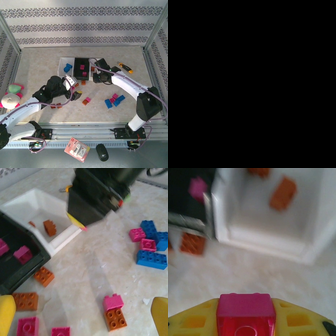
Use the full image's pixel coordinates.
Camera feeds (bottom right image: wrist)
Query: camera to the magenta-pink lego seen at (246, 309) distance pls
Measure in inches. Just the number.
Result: 3.0
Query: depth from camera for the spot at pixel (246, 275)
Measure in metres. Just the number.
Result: 0.209
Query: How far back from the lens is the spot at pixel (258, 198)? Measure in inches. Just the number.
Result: 8.2
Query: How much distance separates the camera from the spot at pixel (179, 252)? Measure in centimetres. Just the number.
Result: 21.6
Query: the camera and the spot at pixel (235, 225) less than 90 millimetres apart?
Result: Nope
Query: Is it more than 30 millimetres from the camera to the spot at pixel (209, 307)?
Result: Yep
